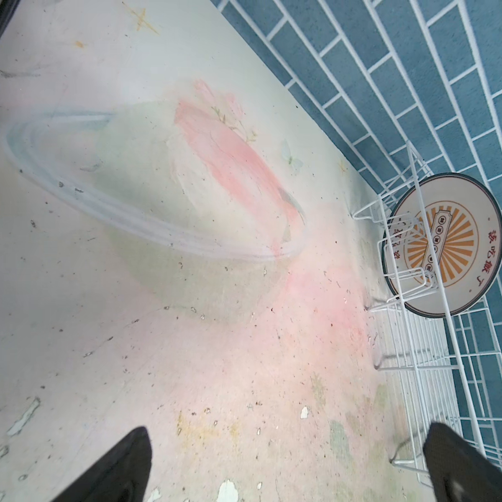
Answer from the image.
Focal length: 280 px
the round plate at column 464, row 215 depth along approach from fingertips (cm):
30.4
lateral gap from the fingertips to the round plate at column 464, row 215 (cm; count right as positive):
23.5
